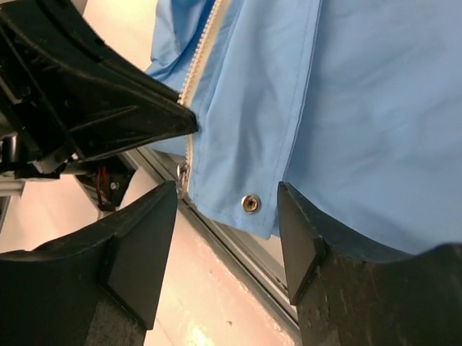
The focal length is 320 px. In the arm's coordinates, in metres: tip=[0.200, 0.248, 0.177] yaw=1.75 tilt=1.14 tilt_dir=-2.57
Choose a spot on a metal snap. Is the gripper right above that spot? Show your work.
Metal snap: pixel (250, 202)
Where the gripper would land: (345, 189)
Offset right in the picture ≈ -0.018 m
Offset up in the picture ≈ -0.008 m
Picture right, in the arm's axes = (cos(yaw), sin(yaw)) = (cos(1.75), sin(1.75)) = (-0.178, 0.984)
Picture up, in the arm's axes = (-sin(yaw), cos(yaw)) = (-0.984, -0.178)
Move = offset right × picture right + offset up × picture up = -0.018 × (-0.178, 0.984) + (-0.008) × (-0.984, -0.178) = (0.011, -0.016) m
Target = tip + move = (0.200, 0.248) + (0.011, -0.016) = (0.211, 0.232) m
Length of the move = √(0.011² + (-0.016)²) = 0.019 m
Lined up (within 0.02 m)? 0.019 < 0.02, so yes
